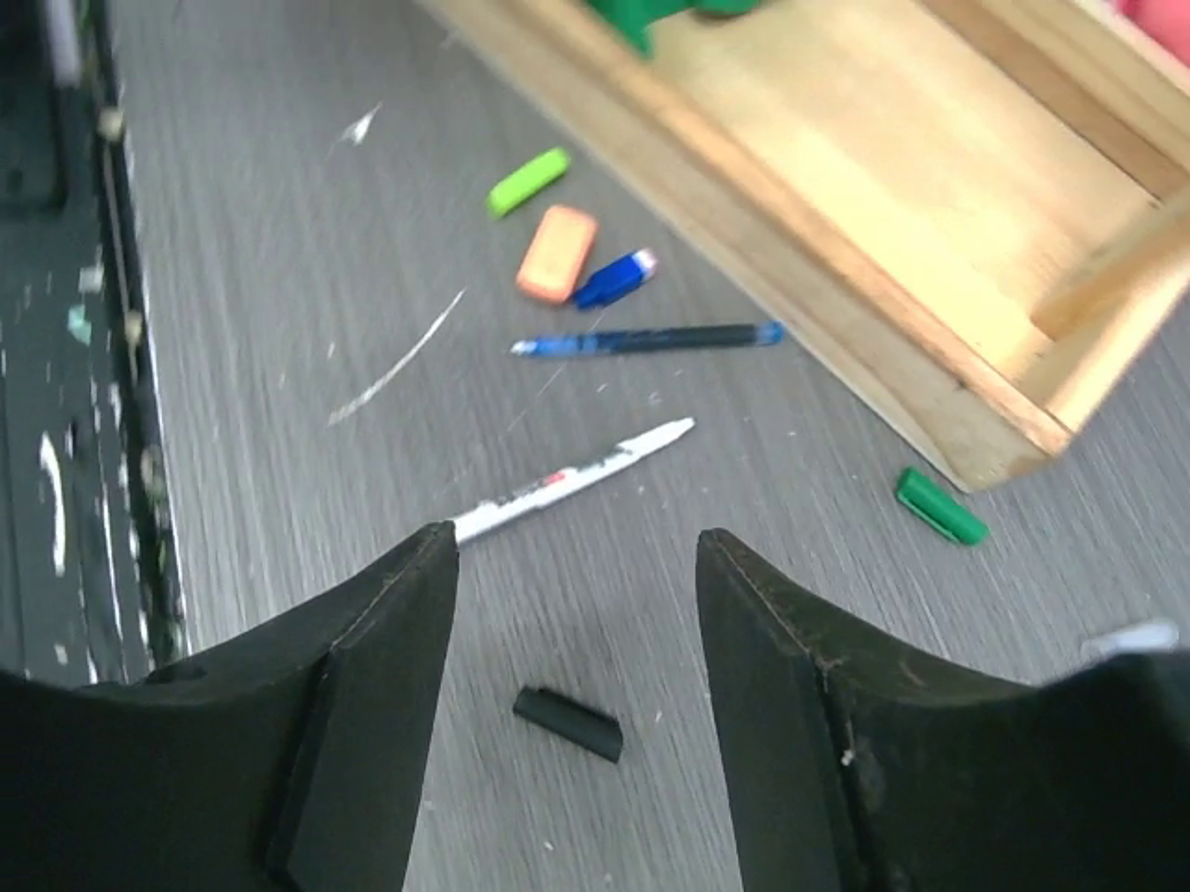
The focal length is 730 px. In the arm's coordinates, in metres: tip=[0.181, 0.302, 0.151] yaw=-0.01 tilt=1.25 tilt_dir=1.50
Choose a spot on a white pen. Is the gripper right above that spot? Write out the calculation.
White pen: pixel (489, 515)
Where the gripper would land: (518, 631)
Gap right in the image ~ -0.012 m
Gap up in the image ~ 0.042 m
Image right, in the arm's axes = (cos(yaw), sin(yaw)) = (cos(-0.01), sin(-0.01)) = (1.000, -0.010)
Image up, in the arm's axes = (-sin(yaw), cos(yaw)) = (0.010, 1.000)
Move = gap right * image right + gap up * image up = -0.012 * (1.000, -0.010) + 0.042 * (0.010, 1.000) = (-0.012, 0.042) m
Target = tip + move = (0.181, 0.302) + (-0.012, 0.042) = (0.169, 0.344) m
Length of the move = sqrt((-0.012)**2 + 0.042**2) = 0.044 m
Lined up (within 0.02 m)? 0.044 >= 0.02, so no
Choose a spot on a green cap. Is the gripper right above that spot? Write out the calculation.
Green cap: pixel (919, 493)
Where the gripper would land: (518, 631)
Gap right in the image ~ 0.167 m
Gap up in the image ~ 0.058 m
Image right, in the arm's axes = (cos(yaw), sin(yaw)) = (cos(-0.01), sin(-0.01)) = (1.000, -0.010)
Image up, in the arm's axes = (-sin(yaw), cos(yaw)) = (0.010, 1.000)
Move = gap right * image right + gap up * image up = 0.167 * (1.000, -0.010) + 0.058 * (0.010, 1.000) = (0.168, 0.056) m
Target = tip + move = (0.181, 0.302) + (0.168, 0.056) = (0.349, 0.358) m
Length of the move = sqrt(0.168**2 + 0.056**2) = 0.177 m
Lined up (within 0.02 m)? 0.177 >= 0.02, so no
